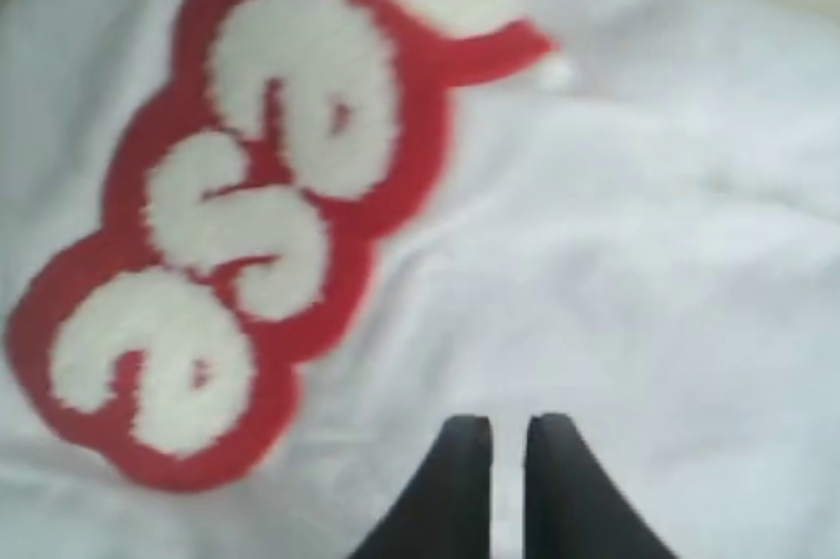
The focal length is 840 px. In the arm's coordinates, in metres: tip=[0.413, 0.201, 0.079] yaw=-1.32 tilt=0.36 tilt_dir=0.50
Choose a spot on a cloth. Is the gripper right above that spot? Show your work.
Cloth: pixel (662, 250)
Spot straight below the gripper: (529, 366)
Offset right in the picture ~ 0.031 m
Offset up in the picture ~ 0.030 m
Picture right, in the arm's axes = (cos(yaw), sin(yaw)) = (cos(-1.32), sin(-1.32)) = (0.248, -0.969)
Picture up, in the arm's axes = (-sin(yaw), cos(yaw)) = (0.969, 0.248)
Move = offset right * picture right + offset up * picture up = 0.031 * (0.248, -0.969) + 0.030 * (0.969, 0.248) = (0.037, -0.023) m
New position = tip + move = (0.413, 0.201) + (0.037, -0.023) = (0.450, 0.178) m
Distance to move = sqrt(0.037**2 + (-0.023)**2) = 0.044 m
Lined up (within 0.02 m)? 0.044 >= 0.02, so no
